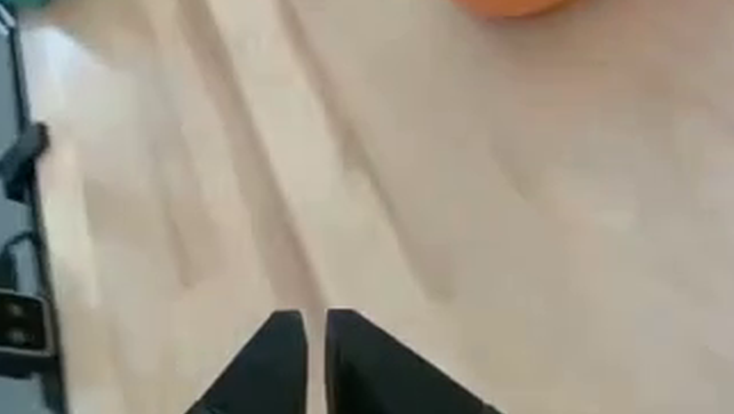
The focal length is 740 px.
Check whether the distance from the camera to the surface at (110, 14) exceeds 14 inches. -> yes
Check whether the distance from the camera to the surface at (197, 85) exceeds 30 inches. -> no
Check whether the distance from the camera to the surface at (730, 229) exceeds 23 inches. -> no
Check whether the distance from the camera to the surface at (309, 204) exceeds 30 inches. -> no
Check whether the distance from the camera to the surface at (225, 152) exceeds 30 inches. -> no
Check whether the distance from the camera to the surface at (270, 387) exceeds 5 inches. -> no
